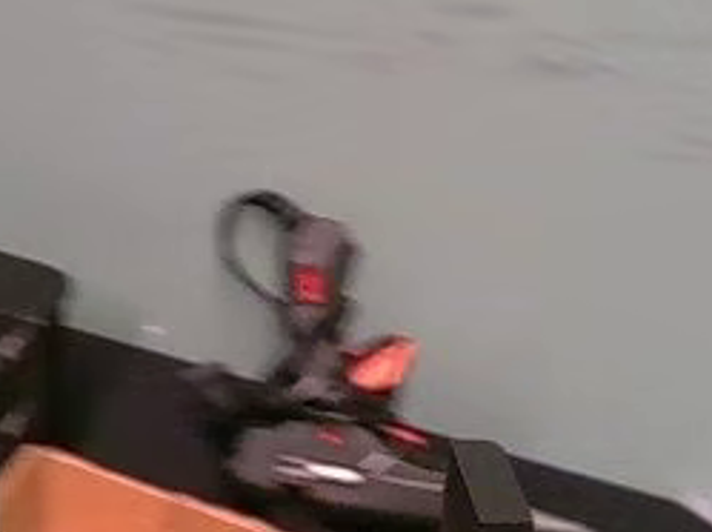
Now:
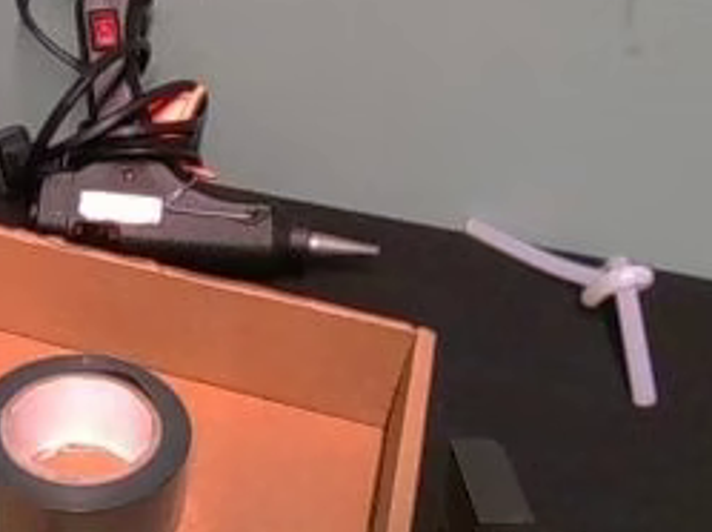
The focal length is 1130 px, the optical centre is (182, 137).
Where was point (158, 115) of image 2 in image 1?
[361, 377]
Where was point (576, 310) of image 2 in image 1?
out of view
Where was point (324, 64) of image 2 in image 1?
[532, 322]
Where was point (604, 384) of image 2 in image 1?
out of view
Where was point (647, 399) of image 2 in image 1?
out of view
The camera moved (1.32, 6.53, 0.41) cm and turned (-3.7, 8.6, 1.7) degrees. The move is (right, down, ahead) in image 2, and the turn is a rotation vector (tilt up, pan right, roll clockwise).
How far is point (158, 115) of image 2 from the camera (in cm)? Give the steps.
Same point in image 1: (361, 377)
Lens distortion: small
Corrected for the turn = (361, 377) rotated by (3.7, -8.6, -1.7) degrees = (195, 296)
Disparity in y = 296 - 115 = 181 px
Pixels from centre = 296 - 137 = 159 px
Depth = (focal length * move down - pixels from centre * move ahead) / disparity = (1130 * 6.53 - 159 * 0.41) / 181 = (7378.9 - 65.19) / 181 = 7313.71 / 181 = 40.4 cm
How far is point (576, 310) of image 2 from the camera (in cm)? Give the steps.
Same point in image 1: out of view, so can't triangulate
Depth ~ 40.3 cm
